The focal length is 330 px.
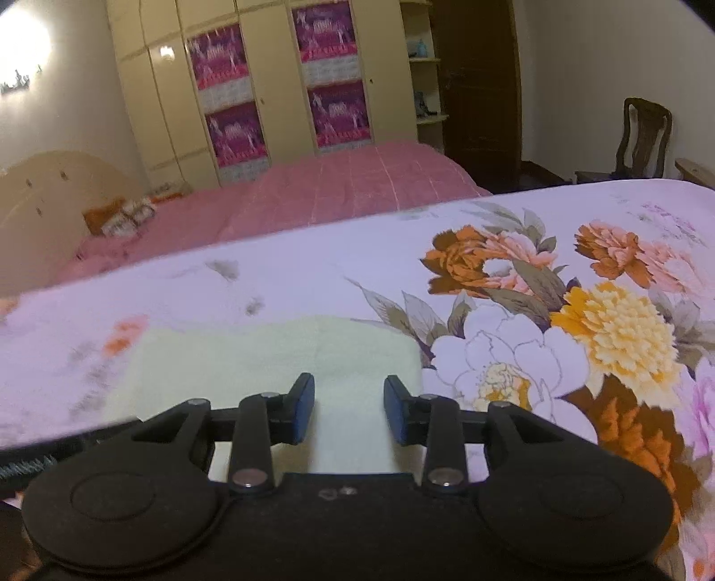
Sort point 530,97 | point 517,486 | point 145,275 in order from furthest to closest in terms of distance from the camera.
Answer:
1. point 530,97
2. point 145,275
3. point 517,486

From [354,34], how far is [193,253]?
224.7cm

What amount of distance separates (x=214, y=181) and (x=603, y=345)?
2.62 meters

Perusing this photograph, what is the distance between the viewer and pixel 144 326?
0.960ft

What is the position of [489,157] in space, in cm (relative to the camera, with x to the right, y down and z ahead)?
(131.2, -140.9, 277.8)

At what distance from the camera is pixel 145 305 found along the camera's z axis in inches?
12.60

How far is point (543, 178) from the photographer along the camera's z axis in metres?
2.54

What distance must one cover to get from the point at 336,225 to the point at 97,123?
2.29m

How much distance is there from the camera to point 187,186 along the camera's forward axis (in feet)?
7.29

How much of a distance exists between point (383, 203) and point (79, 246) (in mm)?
1616

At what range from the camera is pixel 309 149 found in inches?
87.94

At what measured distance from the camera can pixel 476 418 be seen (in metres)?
0.09

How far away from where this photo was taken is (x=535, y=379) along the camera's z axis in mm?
183

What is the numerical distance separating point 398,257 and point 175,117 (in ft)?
8.19

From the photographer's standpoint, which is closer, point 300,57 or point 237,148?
point 300,57

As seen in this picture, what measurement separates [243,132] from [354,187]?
1.41 metres

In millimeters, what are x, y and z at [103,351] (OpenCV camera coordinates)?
(-256, 49, 270)

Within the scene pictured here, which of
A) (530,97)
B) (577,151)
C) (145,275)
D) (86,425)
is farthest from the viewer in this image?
(530,97)

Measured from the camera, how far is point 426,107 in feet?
7.96

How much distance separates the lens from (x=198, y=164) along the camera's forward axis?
2.18 meters

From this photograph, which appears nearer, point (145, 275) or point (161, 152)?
point (145, 275)

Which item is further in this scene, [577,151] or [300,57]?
[577,151]

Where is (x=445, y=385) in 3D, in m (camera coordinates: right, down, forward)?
(0.058, 0.050, 0.196)
